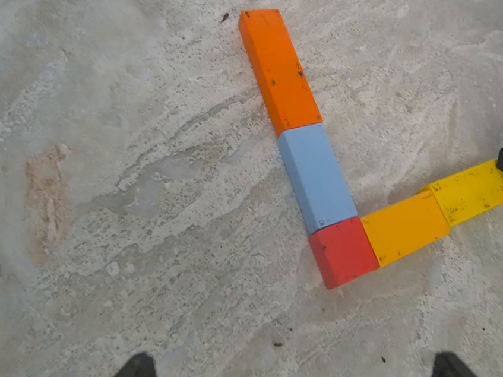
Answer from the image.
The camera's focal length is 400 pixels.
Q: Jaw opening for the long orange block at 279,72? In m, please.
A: 0.031 m
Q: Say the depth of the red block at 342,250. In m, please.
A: 0.226 m
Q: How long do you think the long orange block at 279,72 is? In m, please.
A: 0.086 m
